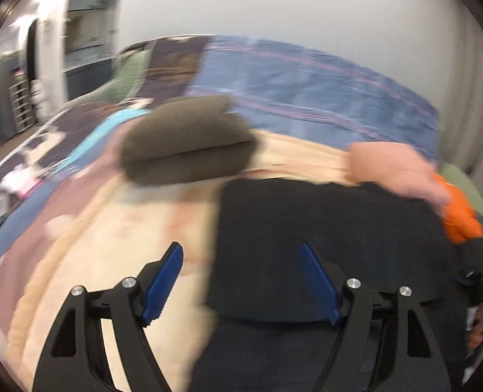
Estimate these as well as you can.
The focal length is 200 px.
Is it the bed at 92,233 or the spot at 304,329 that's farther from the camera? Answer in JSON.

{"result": "bed at 92,233"}

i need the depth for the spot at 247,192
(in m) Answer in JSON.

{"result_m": 0.261}

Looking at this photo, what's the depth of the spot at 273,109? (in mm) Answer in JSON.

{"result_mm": 847}

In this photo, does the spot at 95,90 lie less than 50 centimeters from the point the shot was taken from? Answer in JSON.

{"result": false}

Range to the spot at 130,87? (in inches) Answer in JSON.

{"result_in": 37.7}

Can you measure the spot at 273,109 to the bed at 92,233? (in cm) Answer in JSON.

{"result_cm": 85.8}

